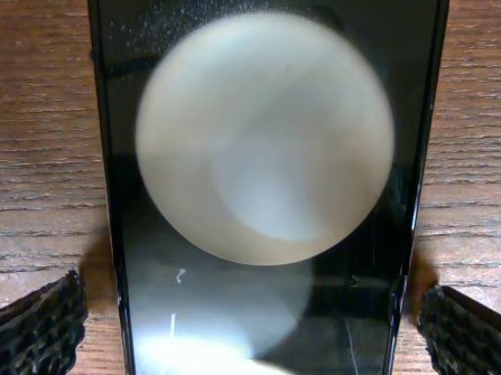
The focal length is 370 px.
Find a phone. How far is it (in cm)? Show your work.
Position in the image: (302, 317)
Edges: (105, 173), (421, 173)
Size in pixels = 421 − 105 = 316 px
Actual size ≈ 7.7 cm
Depth = focal length × actual size / size in pixels = 370 × 7.7 / 316 = 9.0 cm
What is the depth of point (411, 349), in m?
0.10
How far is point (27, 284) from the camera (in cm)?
9.8
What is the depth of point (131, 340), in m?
0.10
